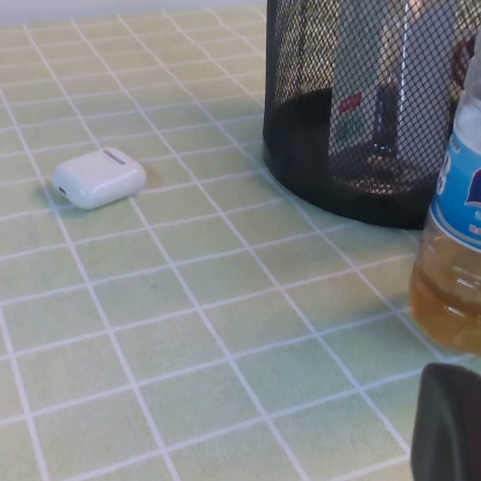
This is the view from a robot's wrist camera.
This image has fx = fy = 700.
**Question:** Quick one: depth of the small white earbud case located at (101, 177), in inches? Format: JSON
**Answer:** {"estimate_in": 17.2}

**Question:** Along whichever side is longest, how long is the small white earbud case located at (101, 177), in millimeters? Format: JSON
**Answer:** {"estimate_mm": 54}

